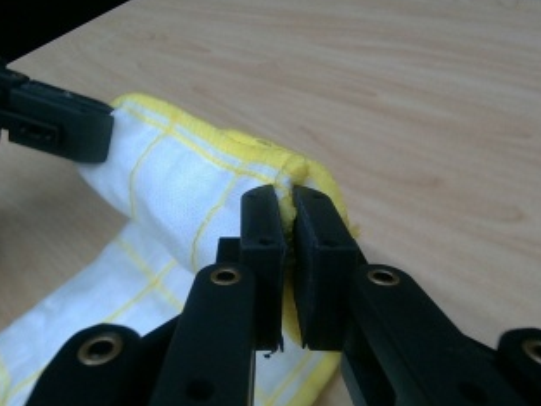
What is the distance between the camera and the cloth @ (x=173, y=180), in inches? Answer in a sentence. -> The distance between the lens and the cloth @ (x=173, y=180) is 4.9 in.
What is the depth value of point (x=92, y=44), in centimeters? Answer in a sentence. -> Point (x=92, y=44) has a depth from the camera of 43.2 cm.
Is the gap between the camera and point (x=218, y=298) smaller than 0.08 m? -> Yep
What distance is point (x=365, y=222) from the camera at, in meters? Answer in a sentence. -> The camera is separated from point (x=365, y=222) by 0.205 m.
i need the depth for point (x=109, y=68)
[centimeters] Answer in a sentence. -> The range from the camera to point (x=109, y=68) is 37.9 cm.
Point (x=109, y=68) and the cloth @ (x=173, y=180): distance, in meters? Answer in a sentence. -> distance from point (x=109, y=68) to the cloth @ (x=173, y=180) is roughly 0.317 m
